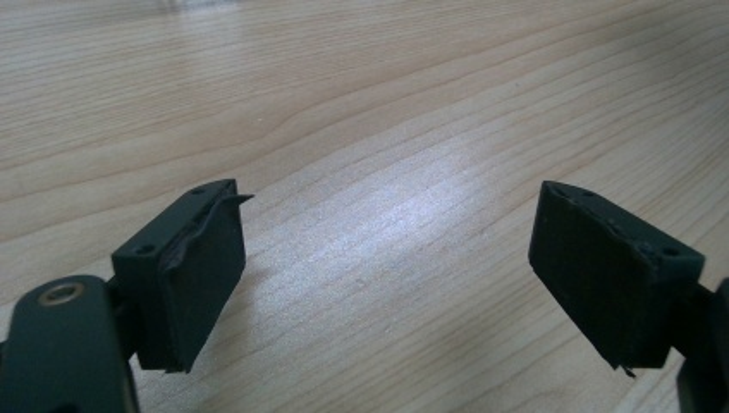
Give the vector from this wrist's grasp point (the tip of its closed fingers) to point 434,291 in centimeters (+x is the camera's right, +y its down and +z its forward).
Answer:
(1.3, 2.6, 1.3)

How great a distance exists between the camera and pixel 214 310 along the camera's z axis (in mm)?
83

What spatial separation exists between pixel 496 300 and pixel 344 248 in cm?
5.5

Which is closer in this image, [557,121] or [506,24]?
[557,121]

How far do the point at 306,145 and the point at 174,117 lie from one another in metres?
0.049

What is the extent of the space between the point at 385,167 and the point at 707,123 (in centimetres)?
17.8

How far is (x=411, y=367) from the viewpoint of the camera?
11.2 cm

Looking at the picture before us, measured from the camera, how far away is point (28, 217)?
11.2 cm

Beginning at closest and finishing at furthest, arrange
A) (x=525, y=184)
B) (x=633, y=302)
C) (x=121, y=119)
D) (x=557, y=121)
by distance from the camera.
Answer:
(x=633, y=302)
(x=121, y=119)
(x=525, y=184)
(x=557, y=121)

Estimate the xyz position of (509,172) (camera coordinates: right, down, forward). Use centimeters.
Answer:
(6.0, -1.4, 15.4)

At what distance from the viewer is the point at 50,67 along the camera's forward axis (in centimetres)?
13.7

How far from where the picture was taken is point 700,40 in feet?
0.743

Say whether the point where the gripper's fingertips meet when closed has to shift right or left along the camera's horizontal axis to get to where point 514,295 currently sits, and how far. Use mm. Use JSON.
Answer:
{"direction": "right", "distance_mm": 42}

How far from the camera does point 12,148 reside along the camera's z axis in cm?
12.1

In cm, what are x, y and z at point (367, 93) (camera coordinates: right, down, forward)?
(0.1, -4.8, 15.9)

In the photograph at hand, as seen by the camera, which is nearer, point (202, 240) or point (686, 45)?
point (202, 240)

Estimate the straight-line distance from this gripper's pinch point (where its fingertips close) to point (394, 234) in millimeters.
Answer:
21

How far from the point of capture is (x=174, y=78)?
144 millimetres

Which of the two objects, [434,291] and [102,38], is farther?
[102,38]

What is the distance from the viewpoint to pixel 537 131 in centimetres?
16.7

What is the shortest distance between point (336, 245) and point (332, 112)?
5.7 centimetres

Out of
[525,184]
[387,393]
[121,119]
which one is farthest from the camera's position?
[525,184]

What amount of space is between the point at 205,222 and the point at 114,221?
59 millimetres

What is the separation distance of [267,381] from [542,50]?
0.655 feet

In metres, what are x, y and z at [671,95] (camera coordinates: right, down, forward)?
(0.164, -0.059, 0.197)

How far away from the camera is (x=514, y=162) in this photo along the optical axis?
0.514 ft

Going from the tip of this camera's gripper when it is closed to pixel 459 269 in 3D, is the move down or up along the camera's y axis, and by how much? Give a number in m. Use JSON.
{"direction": "down", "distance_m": 0.020}
